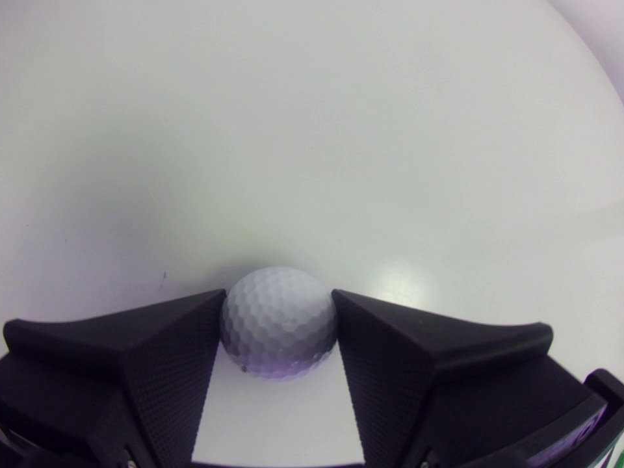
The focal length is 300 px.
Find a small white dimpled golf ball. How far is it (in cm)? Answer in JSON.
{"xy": [277, 309], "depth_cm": 10.7}
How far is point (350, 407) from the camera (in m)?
0.12
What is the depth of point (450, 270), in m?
0.14
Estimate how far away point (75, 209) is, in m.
0.13
